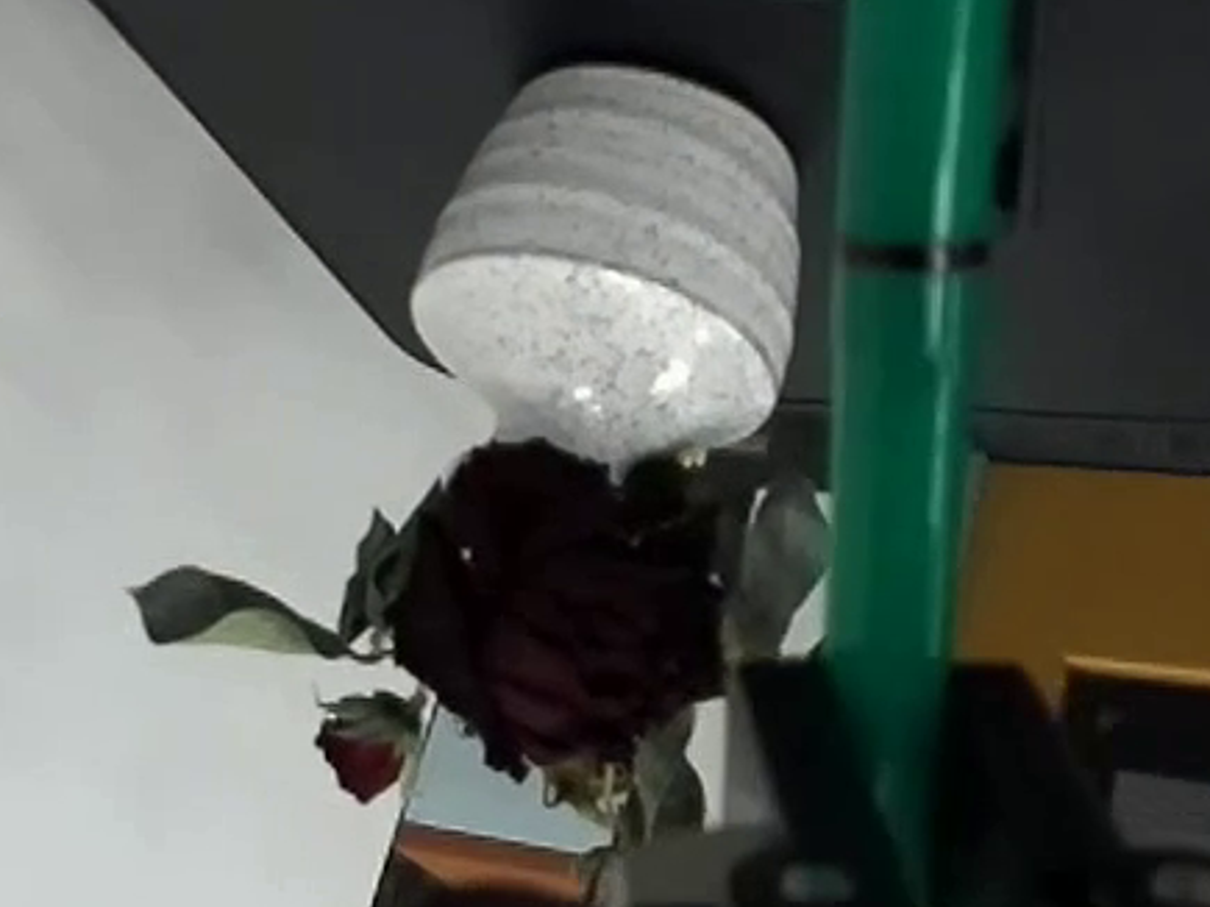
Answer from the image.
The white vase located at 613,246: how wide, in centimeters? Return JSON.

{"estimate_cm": 7.0}

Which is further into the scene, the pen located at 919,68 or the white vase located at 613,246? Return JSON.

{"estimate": "white vase"}

